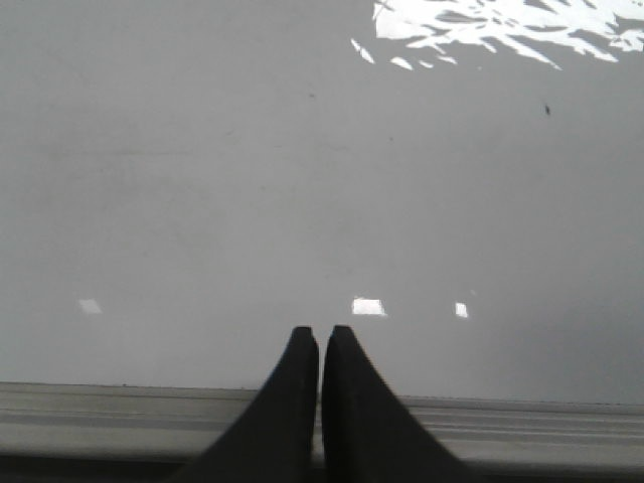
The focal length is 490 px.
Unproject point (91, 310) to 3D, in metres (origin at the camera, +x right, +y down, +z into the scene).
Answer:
(-0.074, 0.028, 0.160)

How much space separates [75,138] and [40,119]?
14mm

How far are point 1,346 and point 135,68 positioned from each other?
0.099m

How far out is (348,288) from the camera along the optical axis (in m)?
0.161

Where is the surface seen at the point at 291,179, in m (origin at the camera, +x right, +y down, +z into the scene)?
(-0.010, -0.014, 0.165)

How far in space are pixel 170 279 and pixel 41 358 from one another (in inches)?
1.80

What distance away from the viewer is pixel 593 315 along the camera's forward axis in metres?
0.159

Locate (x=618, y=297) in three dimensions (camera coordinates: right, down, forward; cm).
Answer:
(9.4, 2.4, 15.9)

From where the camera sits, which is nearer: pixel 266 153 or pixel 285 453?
pixel 285 453

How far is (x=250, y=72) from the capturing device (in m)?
0.169

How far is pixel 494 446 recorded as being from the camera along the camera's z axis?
0.495 feet

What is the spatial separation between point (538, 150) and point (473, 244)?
0.126ft

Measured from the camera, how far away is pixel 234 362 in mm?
154

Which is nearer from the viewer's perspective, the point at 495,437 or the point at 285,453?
the point at 285,453

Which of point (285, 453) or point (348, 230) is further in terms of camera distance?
point (348, 230)

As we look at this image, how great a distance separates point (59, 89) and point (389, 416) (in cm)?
15.3

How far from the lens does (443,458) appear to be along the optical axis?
0.220 feet

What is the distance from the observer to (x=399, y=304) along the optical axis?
16.0 cm

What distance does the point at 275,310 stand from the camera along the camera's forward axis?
0.157 meters

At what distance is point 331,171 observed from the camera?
6.53 inches
